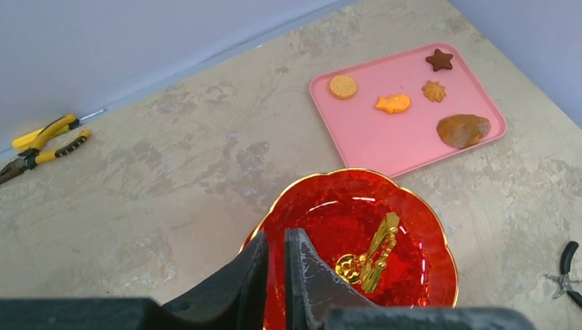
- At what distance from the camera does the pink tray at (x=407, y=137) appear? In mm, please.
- 594 mm
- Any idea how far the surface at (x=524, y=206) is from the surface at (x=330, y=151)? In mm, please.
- 328 mm
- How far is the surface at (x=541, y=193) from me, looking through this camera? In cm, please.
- 56.9 cm
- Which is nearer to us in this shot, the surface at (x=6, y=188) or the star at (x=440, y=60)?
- The surface at (x=6, y=188)
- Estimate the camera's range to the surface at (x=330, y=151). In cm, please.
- 57.9 cm
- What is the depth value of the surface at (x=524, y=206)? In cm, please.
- 55.7 cm
